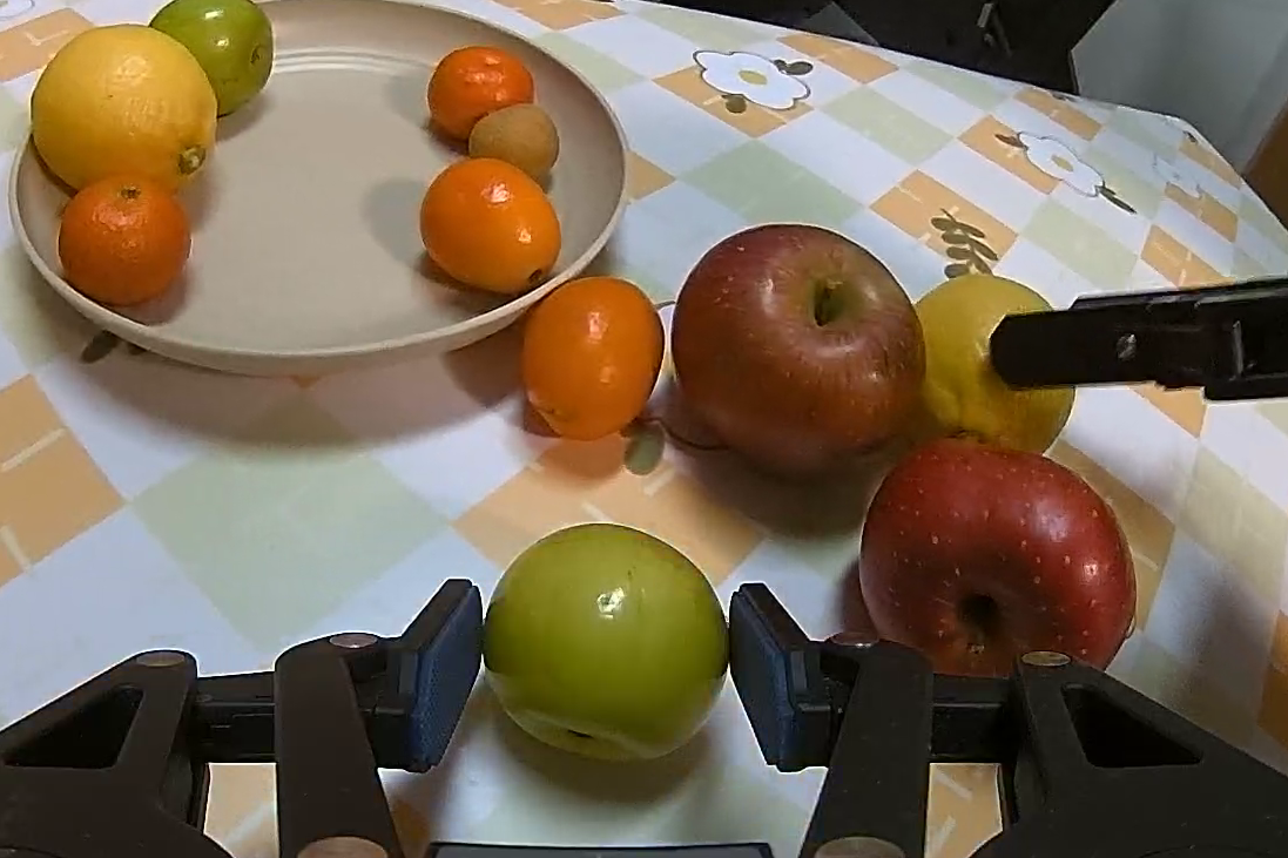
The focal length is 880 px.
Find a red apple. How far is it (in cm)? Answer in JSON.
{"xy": [992, 553], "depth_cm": 17.6}
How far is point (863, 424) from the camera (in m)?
0.20
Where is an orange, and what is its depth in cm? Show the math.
Location: (592, 355)
Opposite edges: (592, 276), (592, 440)
Size in pixels = 440 - 276 = 164 px
Actual size ~ 4.2 cm
Distance from the camera = focal length * actual size / size in pixels = 880 * 4.2 / 164 = 22.5 cm
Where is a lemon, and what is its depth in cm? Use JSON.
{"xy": [126, 106], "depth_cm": 21.6}
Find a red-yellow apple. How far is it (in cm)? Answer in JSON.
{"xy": [794, 348], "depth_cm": 19.8}
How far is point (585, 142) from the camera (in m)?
0.29
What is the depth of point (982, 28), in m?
1.07
